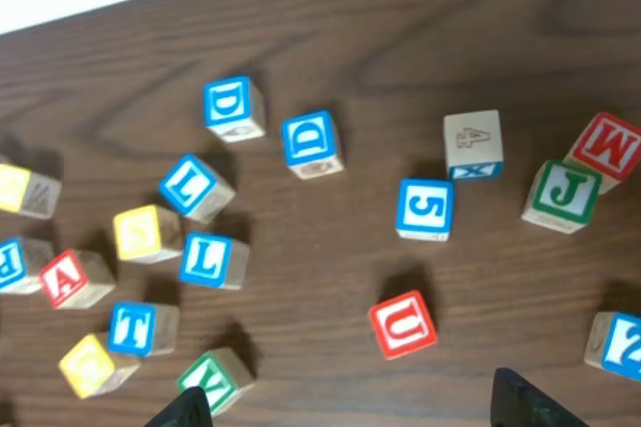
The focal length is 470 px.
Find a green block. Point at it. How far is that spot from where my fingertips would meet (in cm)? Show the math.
Where the fingertips would meet: at (336, 420), depth ≈ 9.5 cm
Green block: at (569, 183), depth ≈ 25.1 cm
Ahead = object depth − fingertip depth = 25.1 − 9.5 = 15.6 cm
Right of the fingertips ≈ 12.4 cm
Down from the fingertips ≈ -6.9 cm
Total distance = √(ahead² + right² + down²) = √(15.6² + 12.4² + (-6.9)²) = 21.1 cm
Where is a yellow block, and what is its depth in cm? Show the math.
Location: (9, 182)
Edges: (0, 208), (14, 165)
Span in the image = √((14 − 0)² + (208 − 165)²) = 45 px
Actual span ≈ 3.1 cm
Depth = focal length × actual span ÷ span in the image = 470 × 3.1 ÷ 45 = 32.4 cm
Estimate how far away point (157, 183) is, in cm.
33.7
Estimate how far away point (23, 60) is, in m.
0.377
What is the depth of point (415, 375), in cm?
28.4
